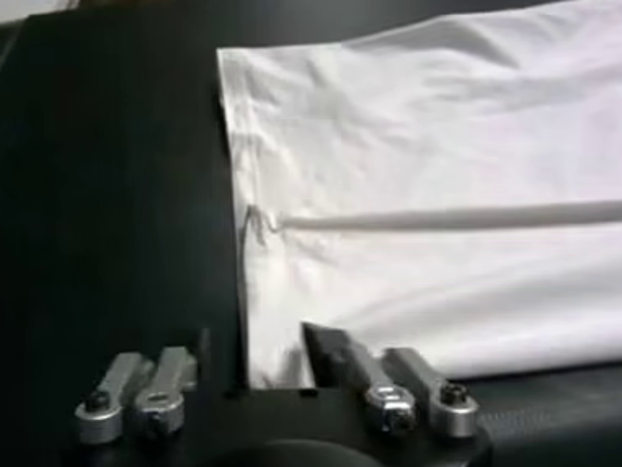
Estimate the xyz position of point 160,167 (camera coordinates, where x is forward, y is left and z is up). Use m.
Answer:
(0.377, 0.109, 0.048)

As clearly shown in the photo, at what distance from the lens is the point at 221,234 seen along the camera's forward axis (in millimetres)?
328

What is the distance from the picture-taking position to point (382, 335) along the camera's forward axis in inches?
10.92

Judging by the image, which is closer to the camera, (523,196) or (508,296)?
(508,296)

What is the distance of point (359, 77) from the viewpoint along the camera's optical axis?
0.425 m

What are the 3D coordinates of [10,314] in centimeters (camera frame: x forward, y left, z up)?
(28.8, 17.1, -4.7)

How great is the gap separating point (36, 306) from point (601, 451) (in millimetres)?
282

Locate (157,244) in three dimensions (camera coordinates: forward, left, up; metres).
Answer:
(0.323, 0.095, -0.007)

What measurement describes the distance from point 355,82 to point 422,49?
0.238 feet

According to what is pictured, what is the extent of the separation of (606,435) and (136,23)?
543 mm

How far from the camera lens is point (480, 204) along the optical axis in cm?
32.3

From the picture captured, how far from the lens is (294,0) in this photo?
570 mm

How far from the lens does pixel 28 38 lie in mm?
551

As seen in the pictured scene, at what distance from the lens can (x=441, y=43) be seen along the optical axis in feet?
1.478

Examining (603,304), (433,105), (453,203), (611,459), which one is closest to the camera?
(611,459)

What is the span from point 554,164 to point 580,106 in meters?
0.071

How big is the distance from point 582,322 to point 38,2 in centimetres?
70.7

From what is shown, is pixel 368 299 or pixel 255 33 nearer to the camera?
pixel 368 299

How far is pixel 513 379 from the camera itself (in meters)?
0.277

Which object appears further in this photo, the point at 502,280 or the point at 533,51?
the point at 533,51

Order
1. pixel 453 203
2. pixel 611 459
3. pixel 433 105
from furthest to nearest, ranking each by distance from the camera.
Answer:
pixel 433 105, pixel 453 203, pixel 611 459

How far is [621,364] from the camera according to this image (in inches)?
10.41

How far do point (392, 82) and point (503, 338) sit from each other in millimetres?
219
